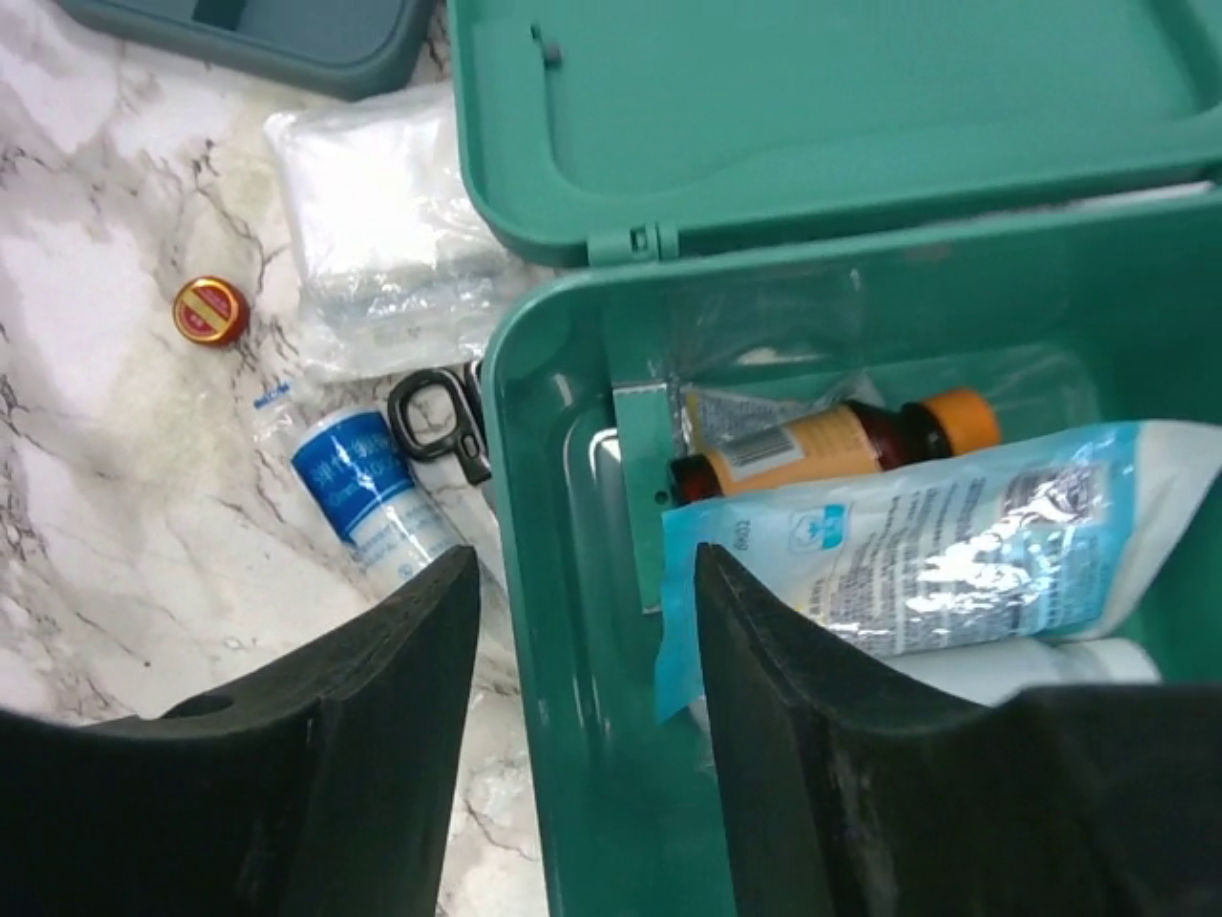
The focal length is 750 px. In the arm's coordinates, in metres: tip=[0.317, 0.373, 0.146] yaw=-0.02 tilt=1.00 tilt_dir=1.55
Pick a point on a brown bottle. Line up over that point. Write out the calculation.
Brown bottle: pixel (846, 440)
Where the gripper would land: (599, 561)
Gap right in the image ≈ 0.074 m
Gap up in the image ≈ 0.034 m
Image right, in the arm's axes = (cos(yaw), sin(yaw)) = (cos(-0.02), sin(-0.02)) = (1.000, -0.020)
Image up, in the arm's axes = (-sin(yaw), cos(yaw)) = (0.020, 1.000)
Move = gap right · image right + gap up · image up = 0.074 · (1.000, -0.020) + 0.034 · (0.020, 1.000) = (0.075, 0.033) m
New position = tip + move = (0.317, 0.373) + (0.075, 0.033) = (0.392, 0.406) m
Length of the move = √(0.075² + 0.033²) = 0.082 m
Lined up before moving (within 0.02 m)? 0.082 ≥ 0.02, so no
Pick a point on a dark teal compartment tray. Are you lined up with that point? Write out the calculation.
Dark teal compartment tray: pixel (340, 48)
Where the gripper would land: (599, 561)
Gap right in the image ≈ -0.101 m
Gap up in the image ≈ 0.200 m
Image right, in the arm's axes = (cos(yaw), sin(yaw)) = (cos(-0.02), sin(-0.02)) = (1.000, -0.020)
Image up, in the arm's axes = (-sin(yaw), cos(yaw)) = (0.020, 1.000)
Move = gap right · image right + gap up · image up = -0.101 · (1.000, -0.020) + 0.200 · (0.020, 1.000) = (-0.097, 0.202) m
New position = tip + move = (0.317, 0.373) + (-0.097, 0.202) = (0.220, 0.575) m
Length of the move = √((-0.097)² + 0.202²) = 0.224 m
Lined up (within 0.02 m)? 0.224 ≥ 0.02, so no
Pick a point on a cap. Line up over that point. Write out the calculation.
Cap: pixel (965, 415)
Where the gripper would land: (599, 561)
Gap right in the image ≈ 0.113 m
Gap up in the image ≈ 0.043 m
Image right, in the arm's axes = (cos(yaw), sin(yaw)) = (cos(-0.02), sin(-0.02)) = (1.000, -0.020)
Image up, in the arm's axes = (-sin(yaw), cos(yaw)) = (0.020, 1.000)
Move = gap right · image right + gap up · image up = 0.113 · (1.000, -0.020) + 0.043 · (0.020, 1.000) = (0.114, 0.041) m
New position = tip + move = (0.317, 0.373) + (0.114, 0.041) = (0.431, 0.414) m
Length of the move = √(0.114² + 0.041²) = 0.121 m
Lined up before moving (within 0.02 m)? 0.121 ≥ 0.02, so no
